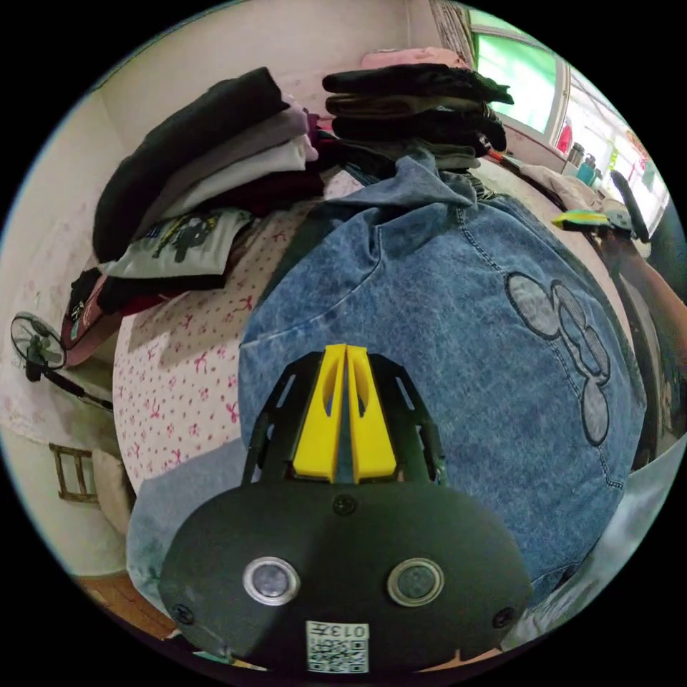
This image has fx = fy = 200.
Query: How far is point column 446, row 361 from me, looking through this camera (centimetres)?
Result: Maybe 17.8 centimetres.
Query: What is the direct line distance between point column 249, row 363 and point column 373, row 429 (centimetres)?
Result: approx 14.2 centimetres
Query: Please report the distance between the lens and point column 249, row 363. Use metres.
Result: 0.173 metres or so.
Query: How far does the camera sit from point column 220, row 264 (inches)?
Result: 8.0 inches from the camera.
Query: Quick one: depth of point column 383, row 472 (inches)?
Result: It's about 2.4 inches away.
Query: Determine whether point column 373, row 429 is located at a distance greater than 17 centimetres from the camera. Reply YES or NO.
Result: NO
